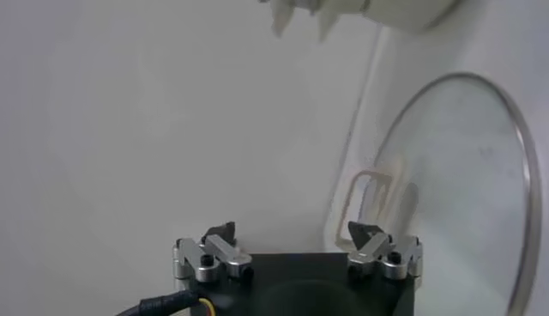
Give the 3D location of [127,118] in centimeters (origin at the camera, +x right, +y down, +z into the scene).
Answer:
(-36.8, -10.4, 68.9)

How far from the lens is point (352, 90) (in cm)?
63.1

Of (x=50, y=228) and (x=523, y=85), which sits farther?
(x=50, y=228)

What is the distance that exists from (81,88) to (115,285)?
1.750 feet

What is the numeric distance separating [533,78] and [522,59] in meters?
0.020

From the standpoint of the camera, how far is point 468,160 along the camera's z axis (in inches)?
8.65

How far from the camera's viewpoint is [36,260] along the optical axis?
0.787m

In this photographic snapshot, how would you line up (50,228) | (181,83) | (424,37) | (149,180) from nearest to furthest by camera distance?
(424,37) < (181,83) < (149,180) < (50,228)

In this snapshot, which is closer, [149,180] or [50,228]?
[149,180]

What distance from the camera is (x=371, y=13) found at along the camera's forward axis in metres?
0.313

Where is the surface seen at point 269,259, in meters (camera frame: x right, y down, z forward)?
(-0.005, 0.061, 0.173)

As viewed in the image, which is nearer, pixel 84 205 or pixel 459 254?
pixel 459 254

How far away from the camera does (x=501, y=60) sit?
0.209 meters

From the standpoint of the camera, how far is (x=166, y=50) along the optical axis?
0.651 metres

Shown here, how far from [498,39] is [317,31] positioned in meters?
0.449

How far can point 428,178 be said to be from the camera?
270 mm

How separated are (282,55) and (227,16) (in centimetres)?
14.9

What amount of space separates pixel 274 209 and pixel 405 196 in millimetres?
423

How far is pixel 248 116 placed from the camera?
662 mm

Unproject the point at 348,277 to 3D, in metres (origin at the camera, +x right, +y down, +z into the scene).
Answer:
(0.039, 0.063, 0.152)

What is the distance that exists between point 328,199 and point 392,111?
0.318 metres

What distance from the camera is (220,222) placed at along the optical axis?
71.3 centimetres

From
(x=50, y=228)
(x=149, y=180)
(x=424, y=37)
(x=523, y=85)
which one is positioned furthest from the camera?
(x=50, y=228)
